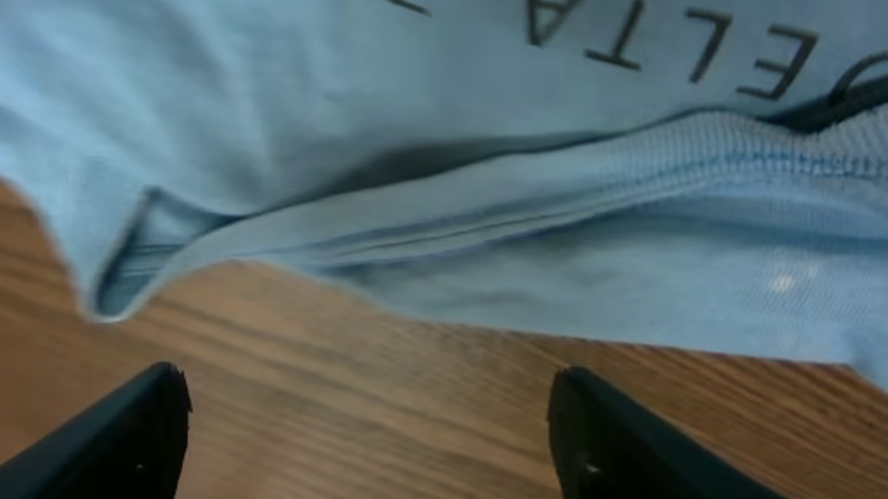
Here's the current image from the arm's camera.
* **the light blue T-shirt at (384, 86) alignment move from the gripper axis:** right 0.4 centimeters, then up 3.6 centimeters
* **depth at the light blue T-shirt:** 14.1 centimeters
